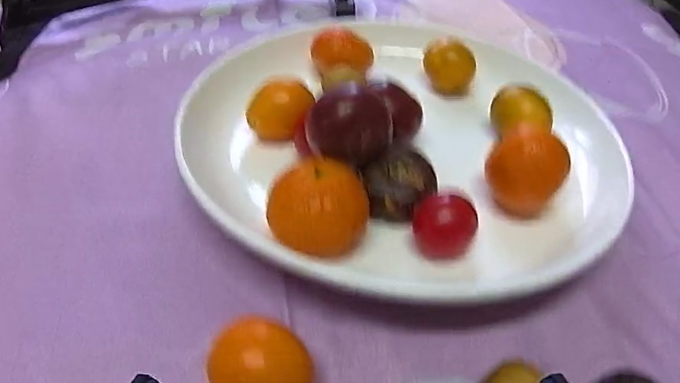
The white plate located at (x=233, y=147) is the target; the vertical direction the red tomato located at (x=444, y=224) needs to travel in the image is up.
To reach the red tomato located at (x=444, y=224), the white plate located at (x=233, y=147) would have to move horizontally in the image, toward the right.
